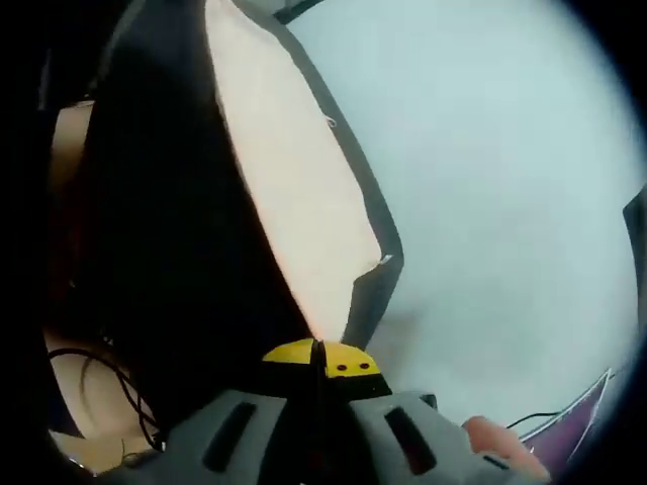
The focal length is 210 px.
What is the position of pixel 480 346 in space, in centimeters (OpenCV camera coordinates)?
(58.5, 38.7, 56.2)

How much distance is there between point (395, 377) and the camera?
2.563ft

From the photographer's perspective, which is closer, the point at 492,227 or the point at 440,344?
the point at 492,227

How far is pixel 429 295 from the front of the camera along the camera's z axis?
64.8cm

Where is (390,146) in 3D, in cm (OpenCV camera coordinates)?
(21.5, -30.6, 60.8)

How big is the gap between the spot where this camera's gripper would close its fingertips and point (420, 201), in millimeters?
586

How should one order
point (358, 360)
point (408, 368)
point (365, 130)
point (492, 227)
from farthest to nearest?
point (408, 368) → point (365, 130) → point (492, 227) → point (358, 360)

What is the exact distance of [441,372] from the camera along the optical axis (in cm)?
66.3

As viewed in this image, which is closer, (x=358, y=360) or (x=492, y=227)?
(x=358, y=360)

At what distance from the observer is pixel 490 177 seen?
472 millimetres

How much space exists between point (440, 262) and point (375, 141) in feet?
1.448

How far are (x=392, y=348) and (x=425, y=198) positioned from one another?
1.935 ft

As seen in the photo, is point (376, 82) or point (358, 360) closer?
point (358, 360)

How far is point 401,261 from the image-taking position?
0.595 meters

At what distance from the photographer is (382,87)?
1.846ft

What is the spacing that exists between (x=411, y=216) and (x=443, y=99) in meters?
0.409

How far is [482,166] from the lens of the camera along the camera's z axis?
0.478 meters

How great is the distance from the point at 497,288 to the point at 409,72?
772 mm

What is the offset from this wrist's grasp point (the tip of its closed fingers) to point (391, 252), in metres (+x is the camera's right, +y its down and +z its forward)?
(0.165, -0.030, 0.402)

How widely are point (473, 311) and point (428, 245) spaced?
0.972 ft

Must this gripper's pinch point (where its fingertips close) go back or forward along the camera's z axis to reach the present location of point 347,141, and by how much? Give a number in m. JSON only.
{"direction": "forward", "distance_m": 0.399}

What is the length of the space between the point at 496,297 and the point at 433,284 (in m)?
0.245

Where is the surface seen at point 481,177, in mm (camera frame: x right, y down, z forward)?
(473, -194, 487)

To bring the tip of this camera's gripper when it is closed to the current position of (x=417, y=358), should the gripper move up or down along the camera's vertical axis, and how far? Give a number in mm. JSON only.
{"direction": "down", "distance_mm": 414}

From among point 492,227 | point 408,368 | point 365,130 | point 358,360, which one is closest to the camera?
point 358,360

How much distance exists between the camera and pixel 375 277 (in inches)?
14.97

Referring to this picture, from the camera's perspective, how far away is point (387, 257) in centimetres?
48.3
